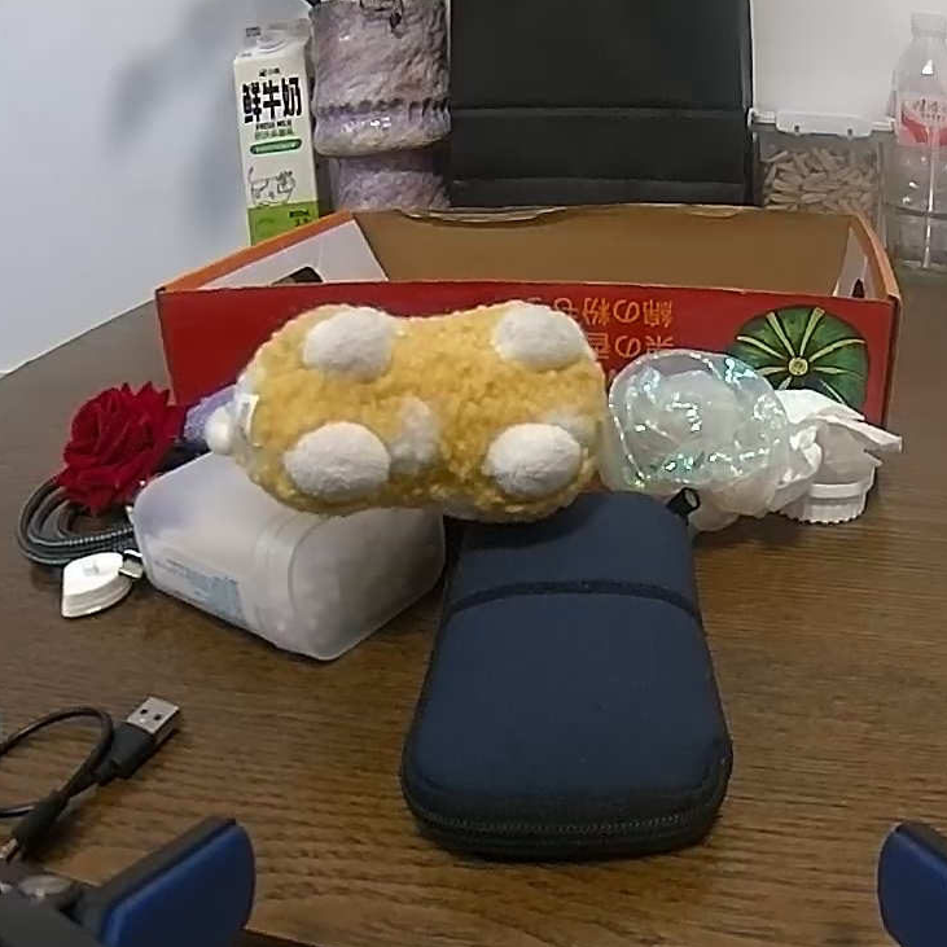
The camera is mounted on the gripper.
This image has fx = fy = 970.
Input: Locate the navy zip case and estimate the distance from the camera (centimetres).
Output: [568, 678], 22.5 cm
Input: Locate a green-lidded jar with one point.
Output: I don't see a green-lidded jar.
Input: Give the pixel coordinates of a yellow plush toy.
Output: [426, 411]
